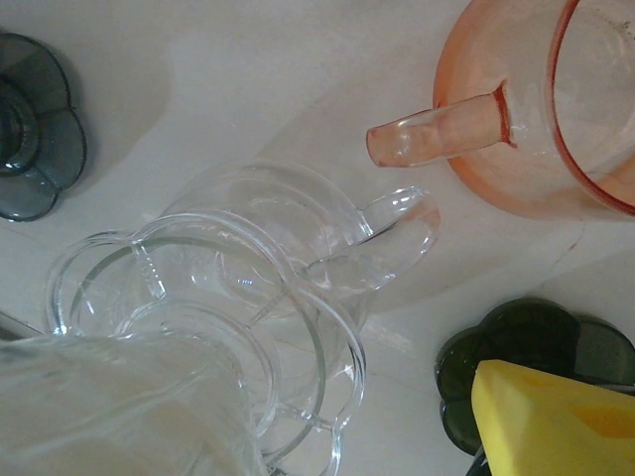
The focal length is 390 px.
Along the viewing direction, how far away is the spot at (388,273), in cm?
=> About 19.4 centimetres.
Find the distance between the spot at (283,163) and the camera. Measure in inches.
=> About 7.5 inches.
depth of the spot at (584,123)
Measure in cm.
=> About 16.8 centimetres.
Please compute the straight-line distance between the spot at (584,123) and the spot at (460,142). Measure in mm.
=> About 97 millimetres.
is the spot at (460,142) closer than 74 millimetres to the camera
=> No.
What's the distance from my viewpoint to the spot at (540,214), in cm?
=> About 18.0 centimetres.
